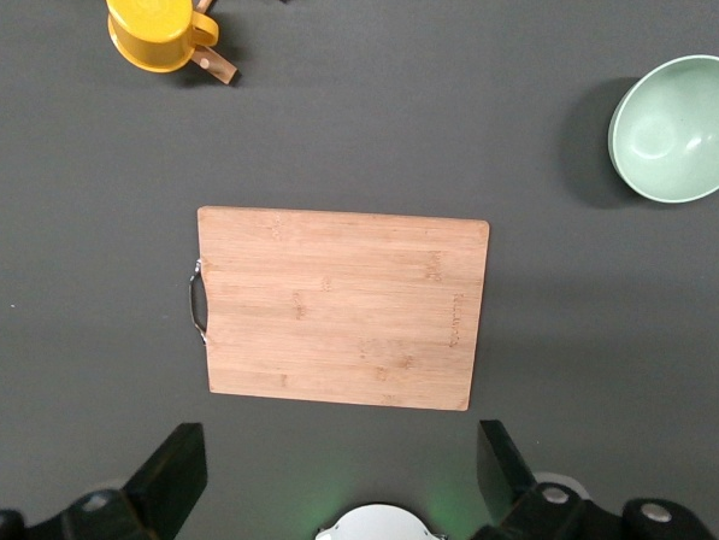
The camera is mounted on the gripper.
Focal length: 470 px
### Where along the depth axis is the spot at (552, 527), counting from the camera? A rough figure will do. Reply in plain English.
The camera's distance to the spot at (552, 527) comes out to 9 cm.

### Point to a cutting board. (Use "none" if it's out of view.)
(342, 307)

